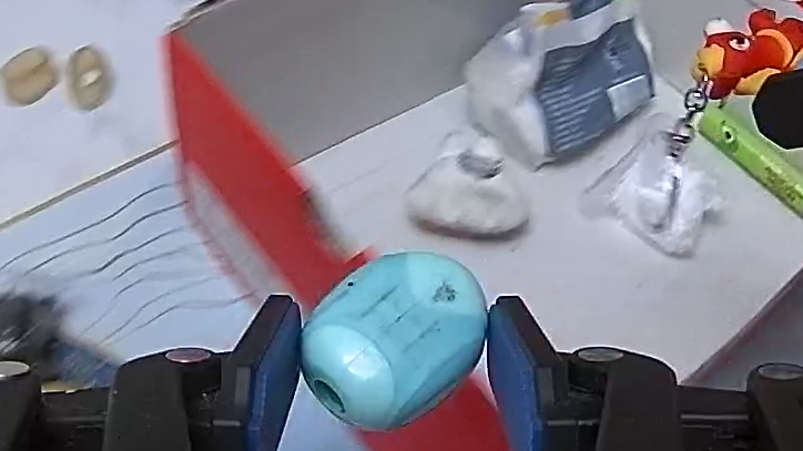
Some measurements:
[request] What is the Euclidean distance between the white plush badge @ 466,192 and the box @ 318,86 in centimetres?
[reply] 8.2 cm
[request] Measure the width of the white plush badge @ 466,192 from the image. (Unit: centimetres)
[reply] 4.8 cm
[request] Tell me the distance from the viewpoint to the white plush badge @ 466,192. (Unit: centimetres)
[reply] 36.8 cm
